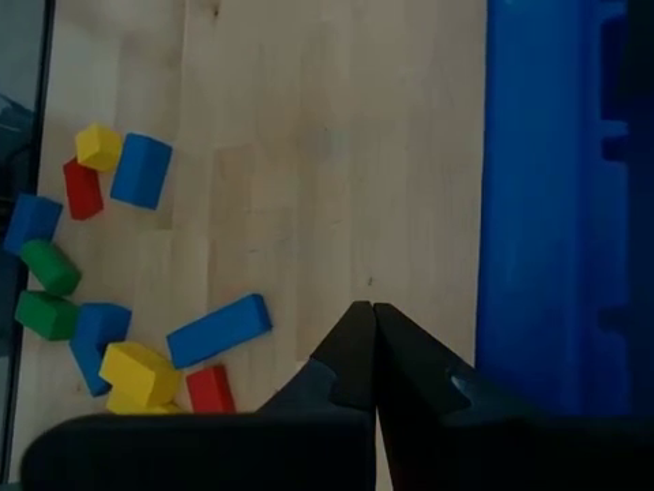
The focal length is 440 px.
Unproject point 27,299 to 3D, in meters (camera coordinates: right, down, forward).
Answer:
(-0.293, 0.053, 0.432)

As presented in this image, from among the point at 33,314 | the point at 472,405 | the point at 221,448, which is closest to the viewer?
the point at 221,448

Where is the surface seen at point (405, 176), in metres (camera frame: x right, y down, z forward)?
(0.055, -0.048, 0.312)

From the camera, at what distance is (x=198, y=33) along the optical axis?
418 millimetres

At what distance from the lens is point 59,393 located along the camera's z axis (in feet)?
1.43

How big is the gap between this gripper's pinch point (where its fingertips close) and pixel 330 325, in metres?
0.22

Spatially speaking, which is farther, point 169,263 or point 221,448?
point 169,263

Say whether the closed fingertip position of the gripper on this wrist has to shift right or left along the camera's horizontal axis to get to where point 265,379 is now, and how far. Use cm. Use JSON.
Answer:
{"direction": "left", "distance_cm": 5.9}

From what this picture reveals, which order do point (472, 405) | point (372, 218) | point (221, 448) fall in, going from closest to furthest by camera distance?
point (221, 448)
point (472, 405)
point (372, 218)

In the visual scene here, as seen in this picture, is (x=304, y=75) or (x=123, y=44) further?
(x=123, y=44)

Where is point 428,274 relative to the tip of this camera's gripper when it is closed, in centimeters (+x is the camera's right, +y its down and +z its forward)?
(5.7, 0.0, 18.7)

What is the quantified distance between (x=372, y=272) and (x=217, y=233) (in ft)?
0.47

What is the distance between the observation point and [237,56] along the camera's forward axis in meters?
0.39

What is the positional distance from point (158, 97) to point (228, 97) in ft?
0.28

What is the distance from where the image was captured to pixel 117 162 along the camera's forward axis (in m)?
0.44

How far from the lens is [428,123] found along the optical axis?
1.016 ft

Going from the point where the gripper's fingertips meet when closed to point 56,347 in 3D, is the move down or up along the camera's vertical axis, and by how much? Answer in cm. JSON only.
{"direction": "down", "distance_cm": 8.4}

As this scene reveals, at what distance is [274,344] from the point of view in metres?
0.34

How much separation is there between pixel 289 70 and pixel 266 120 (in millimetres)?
45

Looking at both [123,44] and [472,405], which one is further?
[123,44]

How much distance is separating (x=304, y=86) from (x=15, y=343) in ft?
1.36

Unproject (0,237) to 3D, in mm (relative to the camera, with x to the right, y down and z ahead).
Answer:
(-343, -8, 463)

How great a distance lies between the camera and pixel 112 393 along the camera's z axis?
0.39 meters

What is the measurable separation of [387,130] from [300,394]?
0.930ft

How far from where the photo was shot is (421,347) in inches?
3.15

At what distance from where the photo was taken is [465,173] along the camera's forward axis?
11.56 inches

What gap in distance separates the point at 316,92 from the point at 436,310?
0.19m
